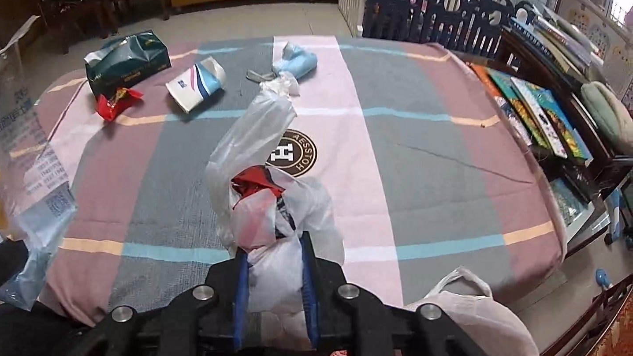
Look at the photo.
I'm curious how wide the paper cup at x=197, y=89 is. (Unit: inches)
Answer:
3.3 inches
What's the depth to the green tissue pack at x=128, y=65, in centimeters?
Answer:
40.2 centimeters
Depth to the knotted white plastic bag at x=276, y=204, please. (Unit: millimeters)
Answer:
109 millimeters
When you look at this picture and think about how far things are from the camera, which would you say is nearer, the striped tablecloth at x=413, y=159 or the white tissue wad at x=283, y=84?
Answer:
the striped tablecloth
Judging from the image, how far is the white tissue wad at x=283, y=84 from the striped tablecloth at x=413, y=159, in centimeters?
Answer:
20.4 centimeters
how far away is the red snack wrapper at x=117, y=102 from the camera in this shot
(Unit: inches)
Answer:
14.3 inches
